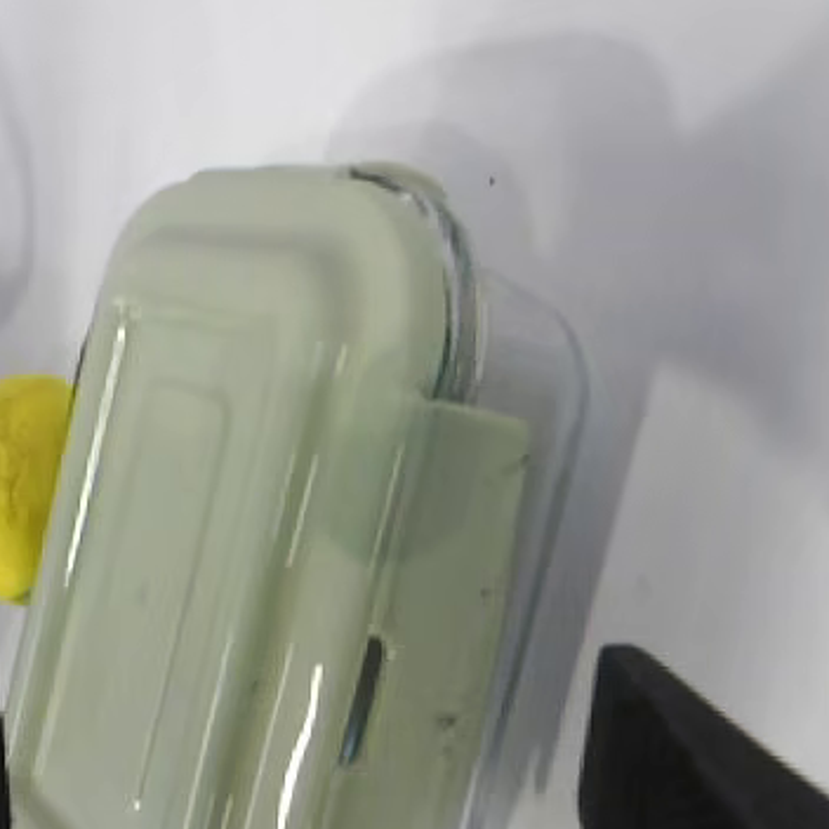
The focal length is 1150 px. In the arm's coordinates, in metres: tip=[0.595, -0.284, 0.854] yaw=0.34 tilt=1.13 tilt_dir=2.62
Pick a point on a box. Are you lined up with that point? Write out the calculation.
Box: pixel (269, 648)
Where the gripper would land if it went straight down: (722, 768)
Gap right in the picture ≈ -0.031 m
Gap up in the picture ≈ 0.016 m
Picture right, in the arm's axes = (cos(yaw), sin(yaw)) = (cos(0.34), sin(0.34)) = (0.943, 0.333)
Picture up, in the arm's axes = (-sin(yaw), cos(yaw)) = (-0.333, 0.943)
Move = gap right × picture right + gap up × picture up = -0.031 × (0.943, 0.333) + 0.016 × (-0.333, 0.943) = (-0.035, 0.005) m
Goal = tip + move = (0.595, -0.284) + (-0.035, 0.005) = (0.560, -0.279) m
Length of the move = √((-0.035)² + 0.005²) = 0.035 m
Lined up (within 0.02 m)? 0.035 ≥ 0.02, so no
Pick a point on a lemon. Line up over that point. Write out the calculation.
Lemon: pixel (10, 483)
Where the gripper would land if it went straight down: (722, 768)
Gap right in the picture ≈ -0.177 m
Gap up in the picture ≈ 0.087 m
Picture right, in the arm's axes = (cos(yaw), sin(yaw)) = (cos(0.34), sin(0.34)) = (0.943, 0.333)
Picture up, in the arm's axes = (-sin(yaw), cos(yaw)) = (-0.333, 0.943)
Move = gap right × picture right + gap up × picture up = -0.177 × (0.943, 0.333) + 0.087 × (-0.333, 0.943) = (-0.196, 0.023) m
Goal = tip + move = (0.595, -0.284) + (-0.196, 0.023) = (0.399, -0.261) m
Length of the move = √((-0.196)² + 0.023²) = 0.197 m
Lined up before moving (within 0.02 m)? 0.197 ≥ 0.02, so no
